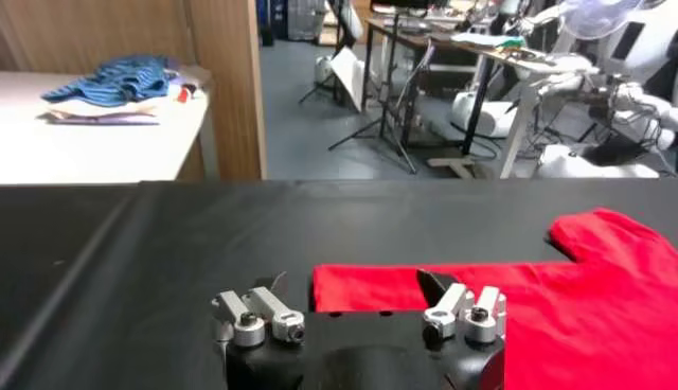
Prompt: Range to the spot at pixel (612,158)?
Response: It's about 1964mm away.

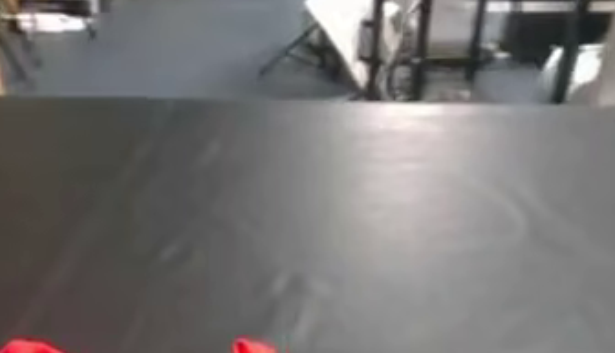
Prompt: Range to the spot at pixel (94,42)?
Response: It's about 3947mm away.

